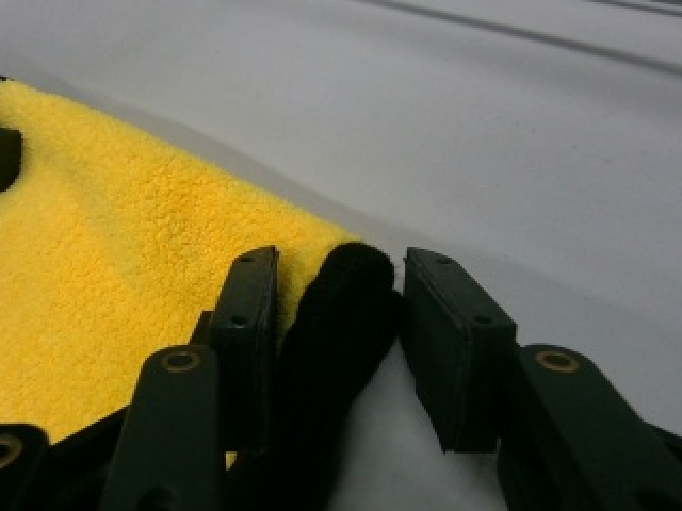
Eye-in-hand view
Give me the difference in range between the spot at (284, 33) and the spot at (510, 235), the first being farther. approximately 5 cm
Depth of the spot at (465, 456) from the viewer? approximately 10 cm
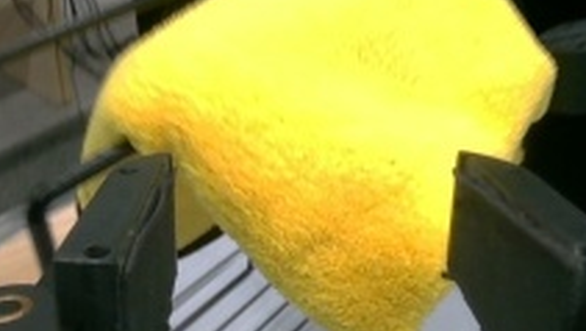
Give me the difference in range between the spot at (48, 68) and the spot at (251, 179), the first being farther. approximately 144 cm
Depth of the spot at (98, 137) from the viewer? approximately 14 cm
